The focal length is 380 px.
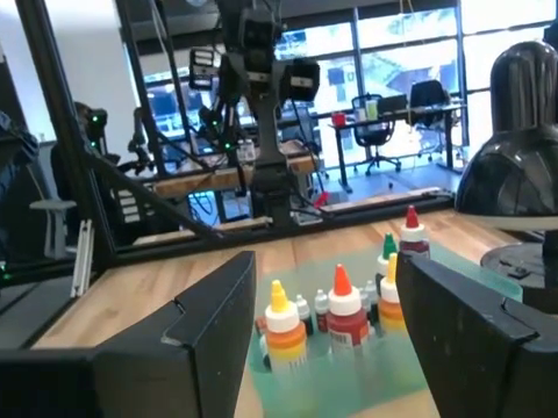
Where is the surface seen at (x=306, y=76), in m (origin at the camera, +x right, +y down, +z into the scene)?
(0.041, -0.194, 0.551)

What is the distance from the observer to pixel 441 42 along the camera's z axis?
404.5cm

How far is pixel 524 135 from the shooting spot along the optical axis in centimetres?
32.6

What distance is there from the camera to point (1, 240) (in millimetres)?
781

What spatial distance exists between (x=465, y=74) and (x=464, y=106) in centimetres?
35.8

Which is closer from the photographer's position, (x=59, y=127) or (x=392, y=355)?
(x=392, y=355)

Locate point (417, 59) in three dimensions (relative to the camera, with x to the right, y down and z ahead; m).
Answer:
(1.536, -1.649, 4.089)

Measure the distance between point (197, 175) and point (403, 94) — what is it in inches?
125.18

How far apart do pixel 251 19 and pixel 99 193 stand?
0.45 metres

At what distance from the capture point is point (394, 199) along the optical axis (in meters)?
0.85

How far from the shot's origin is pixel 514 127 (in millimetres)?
334

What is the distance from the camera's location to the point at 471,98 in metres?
4.12

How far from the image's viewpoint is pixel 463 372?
0.247ft

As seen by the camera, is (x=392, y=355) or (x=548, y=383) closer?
(x=548, y=383)

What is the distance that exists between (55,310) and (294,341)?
497 mm

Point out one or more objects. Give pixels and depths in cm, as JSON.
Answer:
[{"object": "food coloring bottles", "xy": [342, 308], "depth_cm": 31.2}]

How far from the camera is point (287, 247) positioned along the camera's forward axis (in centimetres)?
72.4

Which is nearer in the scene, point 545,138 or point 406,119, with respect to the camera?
point 545,138
